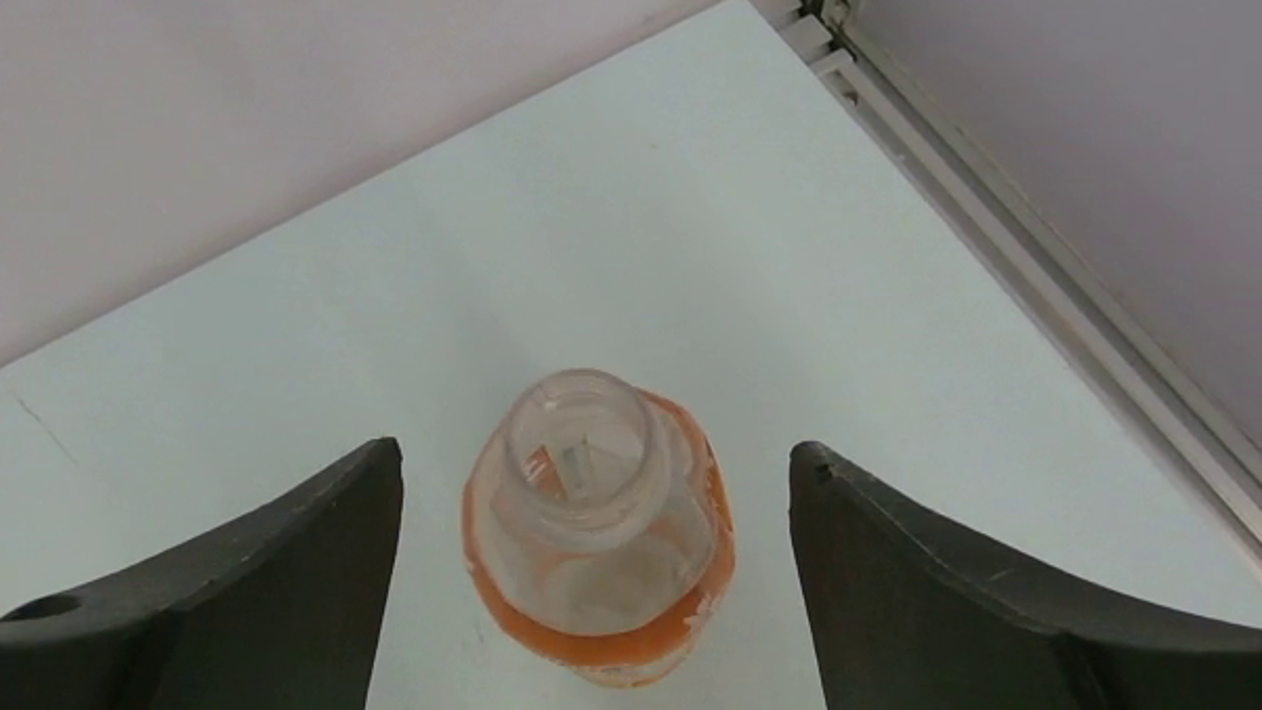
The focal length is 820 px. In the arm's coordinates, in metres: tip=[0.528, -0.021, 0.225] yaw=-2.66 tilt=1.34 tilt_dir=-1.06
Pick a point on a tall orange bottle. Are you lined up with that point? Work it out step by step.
Tall orange bottle: pixel (595, 561)
Where the gripper would land if it went straight down: (601, 483)
Error right in the image ≈ -0.002 m
Error up in the image ≈ -0.013 m
Image right, in the arm's axes = (cos(yaw), sin(yaw)) = (cos(-2.66), sin(-2.66)) = (-0.886, -0.463)
Image up, in the arm's axes = (-sin(yaw), cos(yaw)) = (0.463, -0.886)
Move = error right × image right + error up × image up = -0.002 × (-0.886, -0.463) + (-0.013) × (0.463, -0.886) = (-0.004, 0.012) m
New position = tip + move = (0.528, -0.021) + (-0.004, 0.012) = (0.524, -0.009) m
Length of the move = √((-0.004)² + 0.012²) = 0.013 m
Lined up (within 0.02 m)? 0.013 < 0.02, so yes
